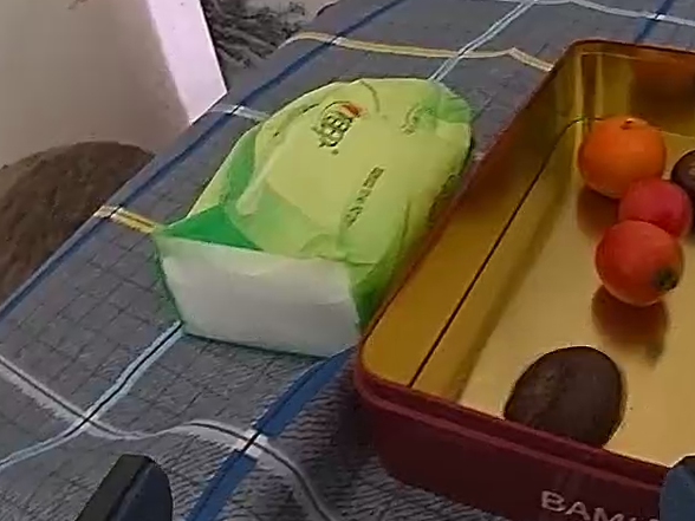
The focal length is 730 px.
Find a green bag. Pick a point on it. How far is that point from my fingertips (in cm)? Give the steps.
Where the fingertips would meet: pixel (414, 456), depth ≈ 13.1 cm
Green bag: pixel (286, 252), depth ≈ 25.2 cm
Forward = object depth − fingertip depth = 25.2 − 13.1 = 12.1 cm
Right of the fingertips ≈ -4.5 cm
Down from the fingertips ≈ -4.0 cm
Straight-line distance = √(forward² + right² + down²) = √(12.1² + (-4.5)² + (-4.0)²) = 13.5 cm
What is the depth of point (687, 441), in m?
0.23
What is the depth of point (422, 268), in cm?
24.9
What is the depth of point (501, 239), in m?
0.32
